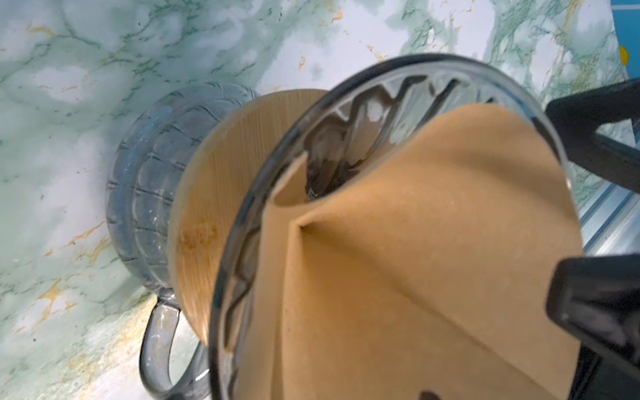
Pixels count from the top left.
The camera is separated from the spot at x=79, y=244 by 8.8 in.
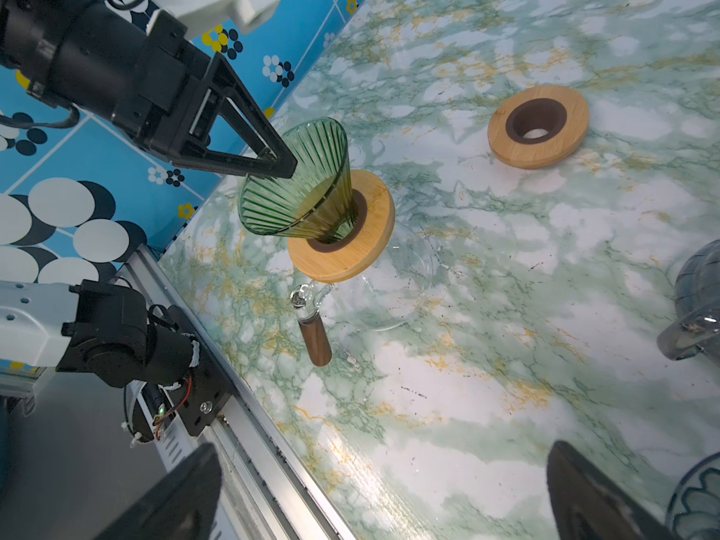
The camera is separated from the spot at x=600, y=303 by 10.7 in.
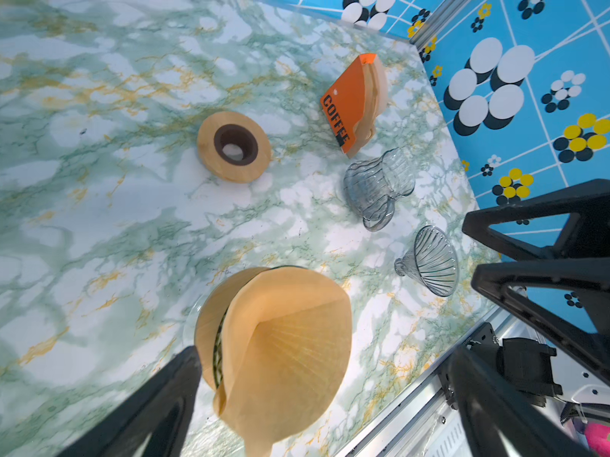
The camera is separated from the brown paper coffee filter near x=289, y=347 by 8.5 in.
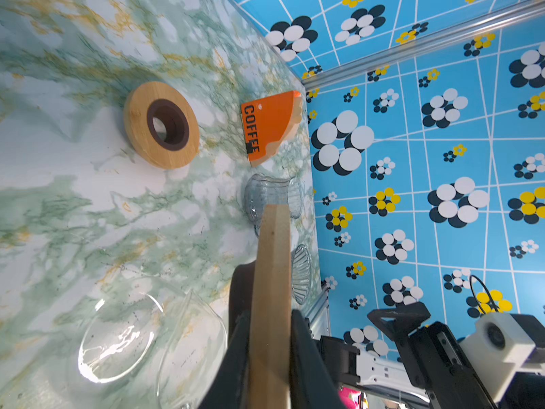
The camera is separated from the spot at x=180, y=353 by 12.4 in.
